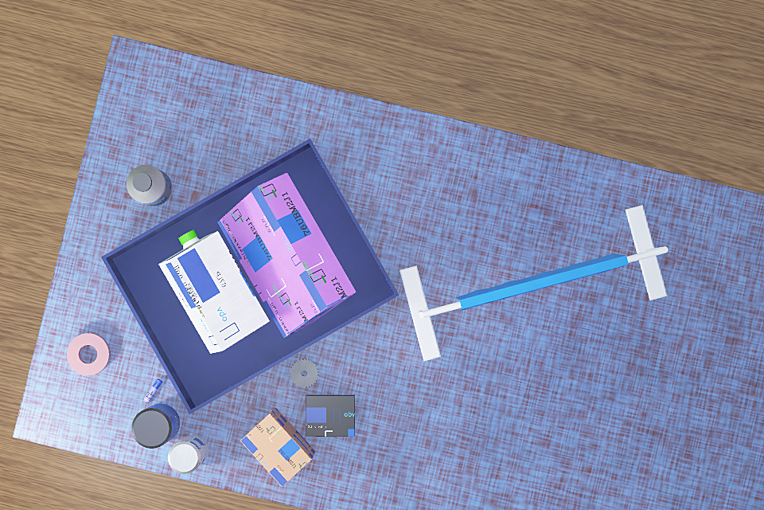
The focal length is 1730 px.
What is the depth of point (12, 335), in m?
3.889
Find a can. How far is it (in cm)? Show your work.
Location: (188, 454)
Edges: (178, 441), (197, 467)
Span in the image = sqrt((197 - 178)**2 + (467 - 441)**2) = 32 px
True span ~ 5.2 cm
Depth = focal length * true span / span in the image = 1730 * 5.2 / 32 = 281.1 cm
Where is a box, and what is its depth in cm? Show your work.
Location: (278, 447)
Edges: (258, 424), (299, 469)
Span in the image = sqrt((299 - 258)**2 + (469 - 424)**2) = 61 px
True span ~ 9.9 cm
Depth = focal length * true span / span in the image = 1730 * 9.9 / 61 = 280.8 cm
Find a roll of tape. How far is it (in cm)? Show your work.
Location: (76, 357)
Edges: (67, 354), (110, 354)
Span in the image = 110 - 67 = 43 px
True span ~ 7.3 cm
Depth = focal length * true span / span in the image = 1730 * 7.3 / 43 = 293.7 cm
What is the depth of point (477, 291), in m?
2.853
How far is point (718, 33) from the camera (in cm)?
390.2
